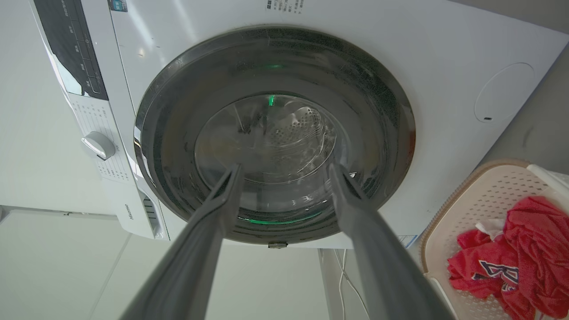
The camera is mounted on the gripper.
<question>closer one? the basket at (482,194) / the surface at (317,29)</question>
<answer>surface at (317,29)</answer>
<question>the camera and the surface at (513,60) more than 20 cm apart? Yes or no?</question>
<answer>Yes.</answer>
